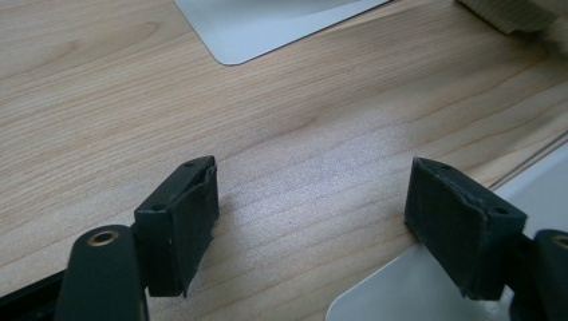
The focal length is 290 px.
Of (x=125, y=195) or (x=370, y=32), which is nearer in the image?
(x=125, y=195)

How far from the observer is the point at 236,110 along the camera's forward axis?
0.129 m

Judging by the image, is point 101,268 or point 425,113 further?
point 425,113

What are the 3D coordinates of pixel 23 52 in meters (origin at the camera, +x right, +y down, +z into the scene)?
(-0.133, -0.055, 0.147)

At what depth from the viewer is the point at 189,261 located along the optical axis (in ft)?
0.230

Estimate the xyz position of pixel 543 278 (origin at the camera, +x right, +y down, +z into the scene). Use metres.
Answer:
(0.048, 0.022, 0.053)

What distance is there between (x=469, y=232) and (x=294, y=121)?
7.9cm

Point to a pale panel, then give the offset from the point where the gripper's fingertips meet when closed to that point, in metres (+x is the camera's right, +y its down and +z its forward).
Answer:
[382,294], offset (0.022, 0.035, -0.022)

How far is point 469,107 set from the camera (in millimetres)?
129

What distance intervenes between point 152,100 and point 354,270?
111 mm

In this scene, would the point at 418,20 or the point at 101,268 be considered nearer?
the point at 101,268

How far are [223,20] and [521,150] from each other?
0.156 metres

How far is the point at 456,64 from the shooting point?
14.3 centimetres

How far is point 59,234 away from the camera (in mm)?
101

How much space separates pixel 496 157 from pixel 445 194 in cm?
6.2

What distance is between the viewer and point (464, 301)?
9.0 cm

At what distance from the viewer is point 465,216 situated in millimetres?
68

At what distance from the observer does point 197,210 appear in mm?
76
